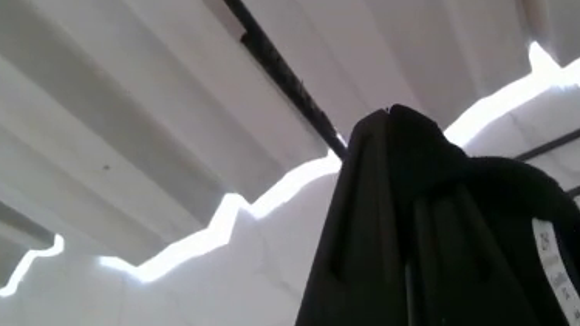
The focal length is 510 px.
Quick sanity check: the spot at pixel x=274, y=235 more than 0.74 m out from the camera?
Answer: yes
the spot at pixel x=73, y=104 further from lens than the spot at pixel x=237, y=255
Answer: no
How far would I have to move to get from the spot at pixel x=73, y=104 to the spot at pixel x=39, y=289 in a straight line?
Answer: 0.94 m
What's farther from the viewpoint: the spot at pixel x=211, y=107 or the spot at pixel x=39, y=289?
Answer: the spot at pixel x=39, y=289
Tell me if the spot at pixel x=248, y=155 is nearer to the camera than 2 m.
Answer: yes
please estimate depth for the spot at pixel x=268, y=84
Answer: 1.30 m
